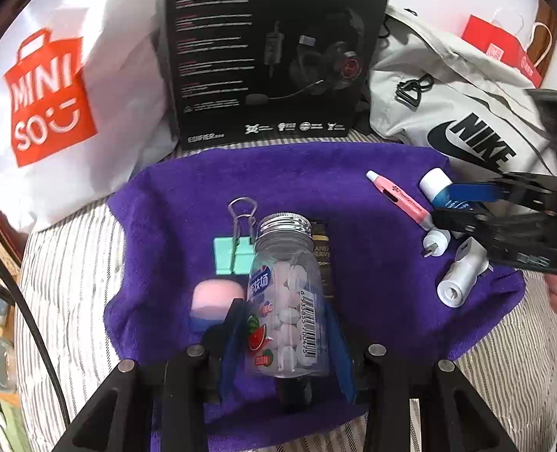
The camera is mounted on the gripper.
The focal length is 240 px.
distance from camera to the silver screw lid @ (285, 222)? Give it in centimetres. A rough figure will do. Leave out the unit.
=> 12
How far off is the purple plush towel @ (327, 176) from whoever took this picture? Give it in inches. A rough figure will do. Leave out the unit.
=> 9
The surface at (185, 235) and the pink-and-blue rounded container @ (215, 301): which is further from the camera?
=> surface at (185, 235)
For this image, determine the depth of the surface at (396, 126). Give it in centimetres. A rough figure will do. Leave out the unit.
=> 26
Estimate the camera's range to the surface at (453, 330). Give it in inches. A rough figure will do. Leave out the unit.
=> 6
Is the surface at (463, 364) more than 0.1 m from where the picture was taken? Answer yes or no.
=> Yes.
